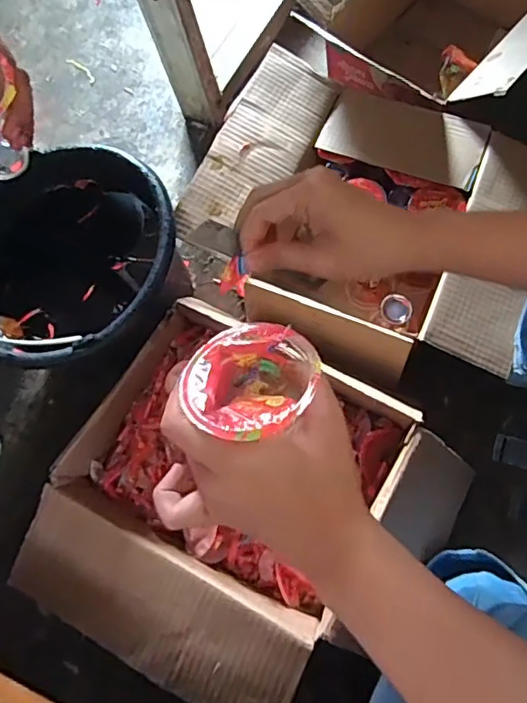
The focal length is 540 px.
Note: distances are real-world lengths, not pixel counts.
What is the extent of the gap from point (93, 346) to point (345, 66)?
1.974ft

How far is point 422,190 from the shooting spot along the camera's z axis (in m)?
0.696

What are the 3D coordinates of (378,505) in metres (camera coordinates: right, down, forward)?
(0.136, 0.157, 0.618)

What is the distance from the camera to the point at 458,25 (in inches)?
34.76

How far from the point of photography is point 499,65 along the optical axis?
676mm

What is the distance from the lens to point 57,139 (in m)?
0.975

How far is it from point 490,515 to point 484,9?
0.875 metres

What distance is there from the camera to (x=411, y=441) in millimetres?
625

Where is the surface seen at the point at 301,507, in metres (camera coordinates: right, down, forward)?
(0.024, 0.071, 0.282)

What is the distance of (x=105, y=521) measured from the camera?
0.661 meters

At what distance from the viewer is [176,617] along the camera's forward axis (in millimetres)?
631

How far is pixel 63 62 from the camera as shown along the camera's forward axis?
3.381ft

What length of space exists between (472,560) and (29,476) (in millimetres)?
594

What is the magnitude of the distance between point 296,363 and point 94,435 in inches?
19.65

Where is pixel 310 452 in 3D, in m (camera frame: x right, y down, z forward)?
(0.029, 0.046, 0.290)

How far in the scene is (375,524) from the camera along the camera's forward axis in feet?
0.943
